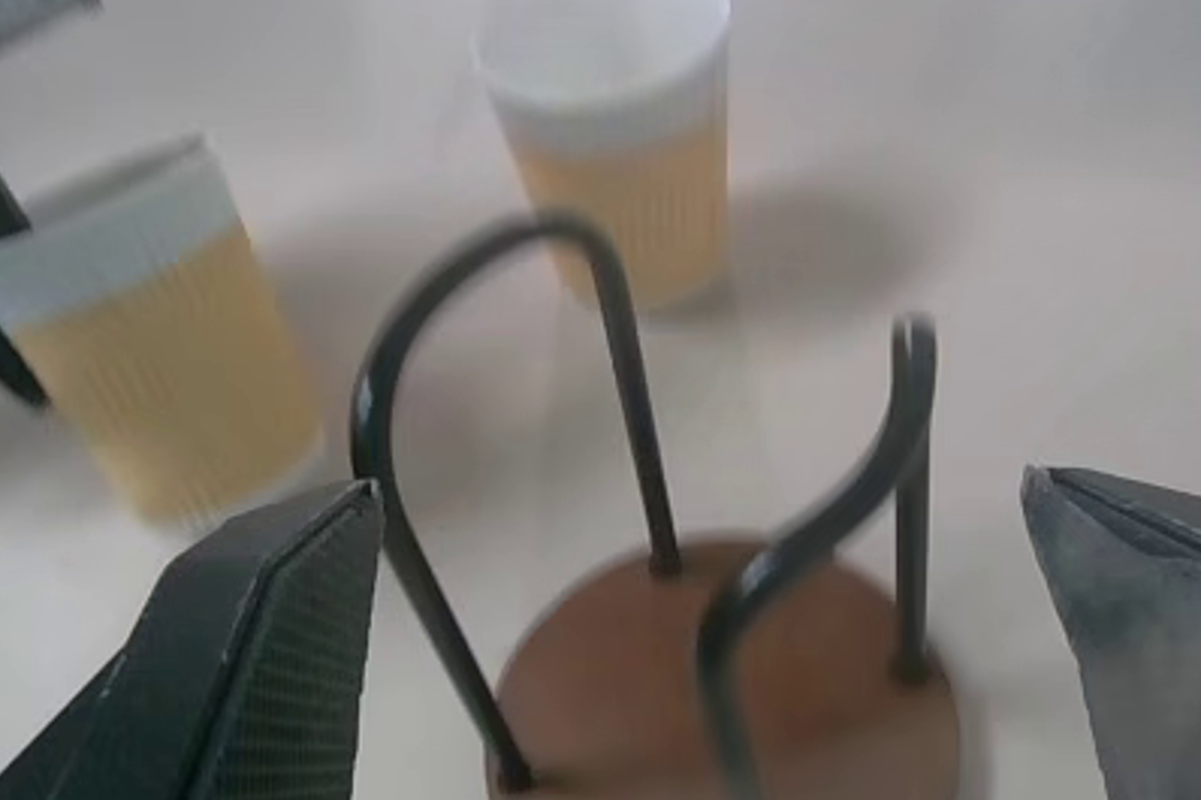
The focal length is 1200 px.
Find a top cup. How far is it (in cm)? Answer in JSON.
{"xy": [602, 122], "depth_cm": 32.5}
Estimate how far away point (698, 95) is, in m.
0.329
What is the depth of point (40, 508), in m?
0.367
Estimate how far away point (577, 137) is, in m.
0.328
